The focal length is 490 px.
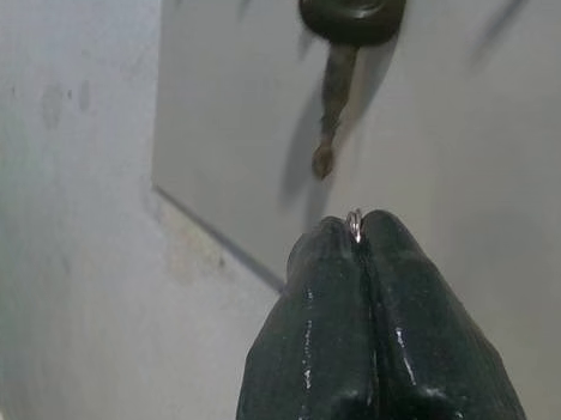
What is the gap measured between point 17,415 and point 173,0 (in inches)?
34.91

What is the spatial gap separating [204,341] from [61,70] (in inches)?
11.97

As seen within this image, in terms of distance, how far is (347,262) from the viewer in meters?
0.076

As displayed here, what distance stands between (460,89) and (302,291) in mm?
96

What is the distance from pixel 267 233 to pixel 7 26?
1.814ft

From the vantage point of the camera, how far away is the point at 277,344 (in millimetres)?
65

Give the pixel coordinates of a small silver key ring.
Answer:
(353, 218)

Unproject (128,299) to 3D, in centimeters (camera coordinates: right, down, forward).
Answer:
(-11.6, 6.9, 38.4)

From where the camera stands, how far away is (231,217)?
24.8 centimetres

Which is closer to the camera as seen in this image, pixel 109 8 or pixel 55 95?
pixel 109 8

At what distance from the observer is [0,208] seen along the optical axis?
2.567 ft

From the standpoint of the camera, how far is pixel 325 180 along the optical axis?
0.615 feet

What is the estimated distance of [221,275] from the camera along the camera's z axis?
0.267 meters

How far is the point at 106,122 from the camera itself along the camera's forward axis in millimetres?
381

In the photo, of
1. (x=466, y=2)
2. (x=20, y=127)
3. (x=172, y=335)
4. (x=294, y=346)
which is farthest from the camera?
(x=20, y=127)

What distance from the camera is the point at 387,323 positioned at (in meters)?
0.066

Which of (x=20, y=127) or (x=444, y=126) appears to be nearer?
(x=444, y=126)

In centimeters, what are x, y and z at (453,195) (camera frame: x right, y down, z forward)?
(5.2, -0.4, 14.4)
